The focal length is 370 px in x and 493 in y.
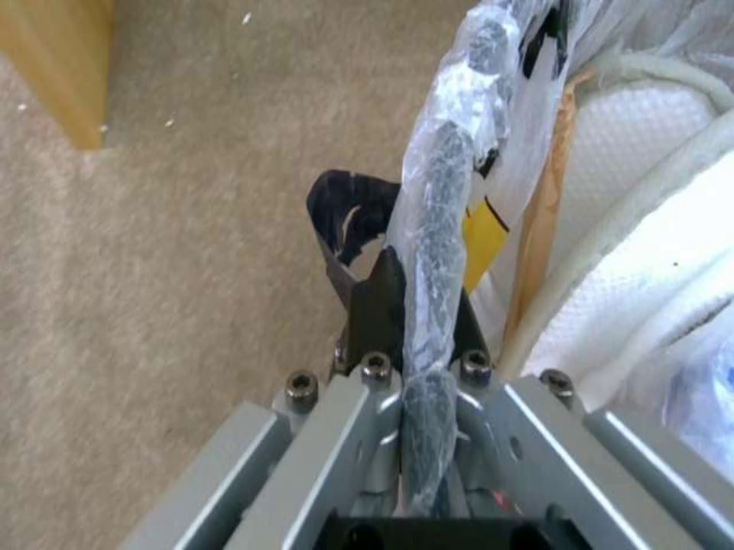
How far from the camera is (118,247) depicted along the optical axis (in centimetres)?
40.2

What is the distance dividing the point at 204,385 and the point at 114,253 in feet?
0.490

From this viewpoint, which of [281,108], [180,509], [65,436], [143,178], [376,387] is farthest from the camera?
[281,108]

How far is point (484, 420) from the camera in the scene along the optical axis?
0.093 m

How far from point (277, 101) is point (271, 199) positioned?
0.348ft

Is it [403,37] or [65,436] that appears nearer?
[65,436]

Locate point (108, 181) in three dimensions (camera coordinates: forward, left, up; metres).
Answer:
(0.419, 0.291, 0.081)

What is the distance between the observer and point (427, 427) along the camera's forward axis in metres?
0.093

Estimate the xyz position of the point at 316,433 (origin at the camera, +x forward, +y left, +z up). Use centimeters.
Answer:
(7.5, 1.0, -2.4)

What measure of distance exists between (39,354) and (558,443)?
46.5 centimetres

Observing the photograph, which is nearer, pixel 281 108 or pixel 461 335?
pixel 461 335

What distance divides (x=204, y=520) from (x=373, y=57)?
0.524 metres

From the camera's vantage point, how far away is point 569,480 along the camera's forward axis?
0.219 feet

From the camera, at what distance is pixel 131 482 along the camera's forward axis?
0.348 m

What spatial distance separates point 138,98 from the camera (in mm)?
452

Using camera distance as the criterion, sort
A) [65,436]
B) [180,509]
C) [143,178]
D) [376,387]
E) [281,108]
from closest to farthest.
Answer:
[180,509]
[376,387]
[65,436]
[143,178]
[281,108]

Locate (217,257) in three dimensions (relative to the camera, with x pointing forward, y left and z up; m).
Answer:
(0.414, 0.164, 0.016)

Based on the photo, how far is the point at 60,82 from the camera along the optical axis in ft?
1.217

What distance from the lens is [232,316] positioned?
1.313ft

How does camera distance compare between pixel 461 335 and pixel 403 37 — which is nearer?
pixel 461 335

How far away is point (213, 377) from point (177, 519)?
34.7cm

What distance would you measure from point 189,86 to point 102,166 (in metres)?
0.125

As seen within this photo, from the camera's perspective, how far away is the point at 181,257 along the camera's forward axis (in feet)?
1.340
